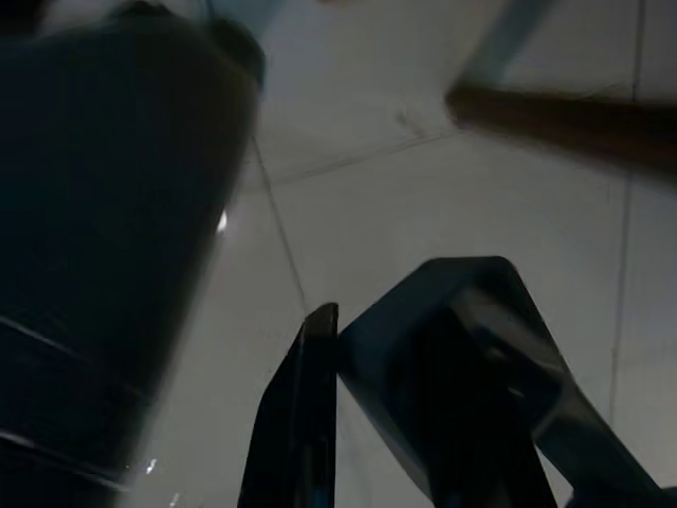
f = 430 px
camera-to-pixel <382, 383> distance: 9 centimeters
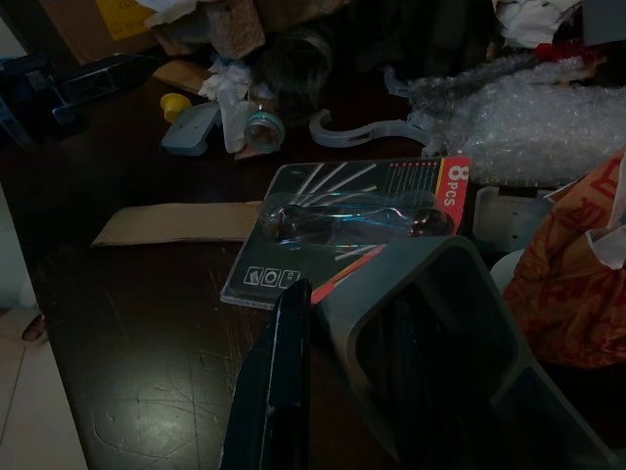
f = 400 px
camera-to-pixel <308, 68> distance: 36 centimeters
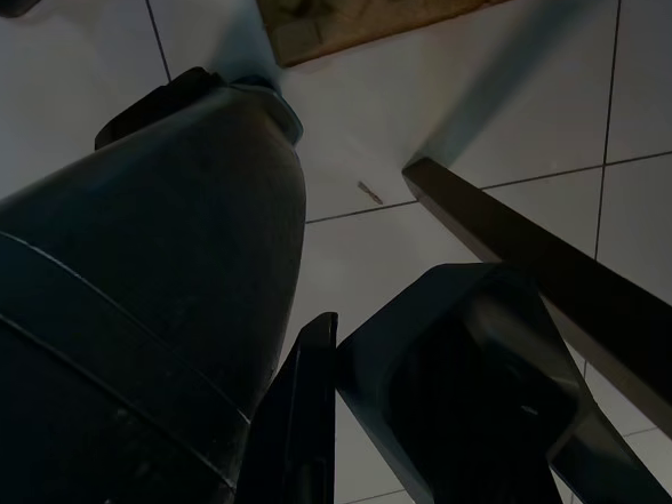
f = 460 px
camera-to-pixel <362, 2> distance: 52 centimeters
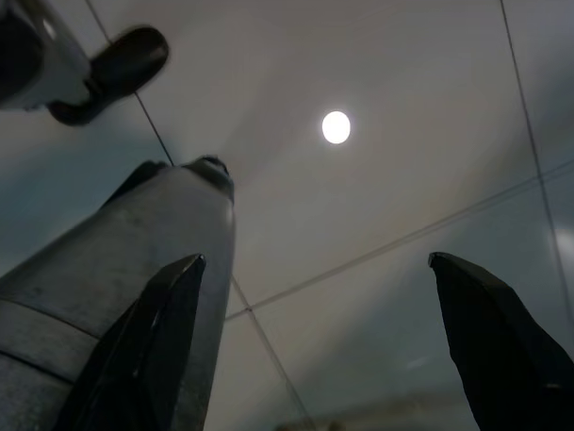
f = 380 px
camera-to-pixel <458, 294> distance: 10 centimeters
